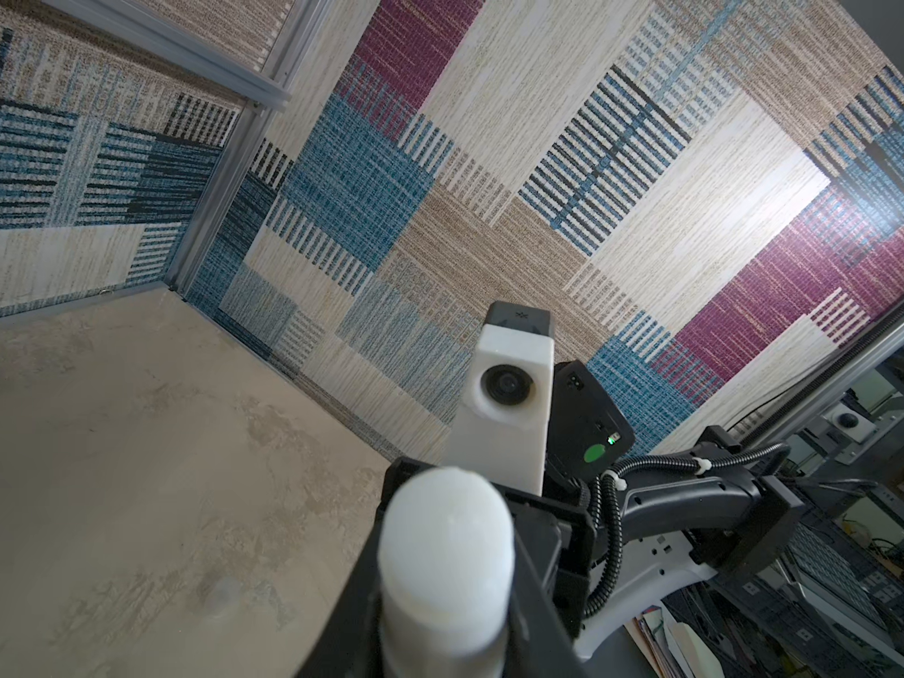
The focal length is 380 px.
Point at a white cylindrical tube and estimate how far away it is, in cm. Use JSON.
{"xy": [445, 556], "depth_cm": 5.9}
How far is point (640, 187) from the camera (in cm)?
60.0
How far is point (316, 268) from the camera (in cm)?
71.1
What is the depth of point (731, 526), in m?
0.361
